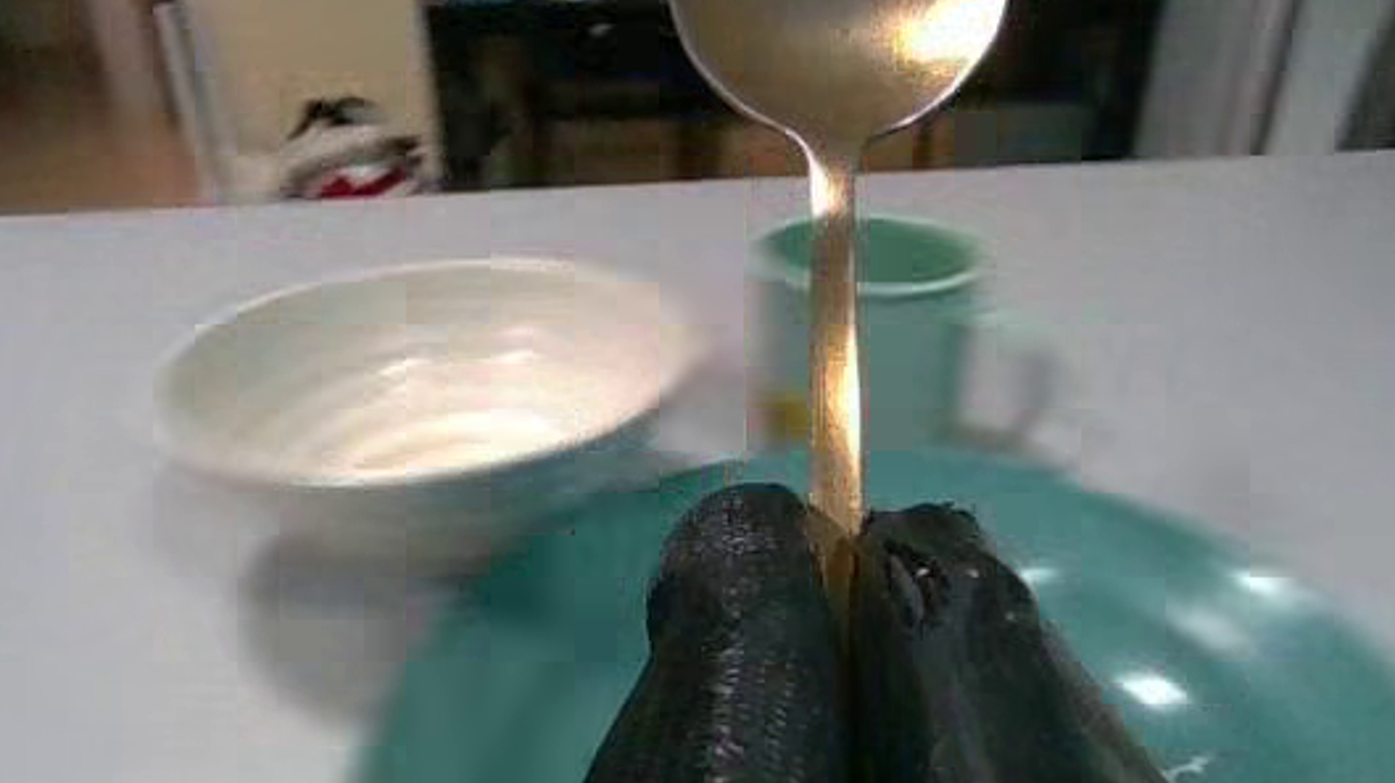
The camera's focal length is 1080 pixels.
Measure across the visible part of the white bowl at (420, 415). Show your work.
Physical size ~ 13.0 cm
Opposite edges: (165, 444), (679, 387)
Size in pixels = sqrt((679 - 165)**2 + (444 - 387)**2) = 517 px
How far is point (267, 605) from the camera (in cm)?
30.1
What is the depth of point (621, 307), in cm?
35.2
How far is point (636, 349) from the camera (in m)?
0.34
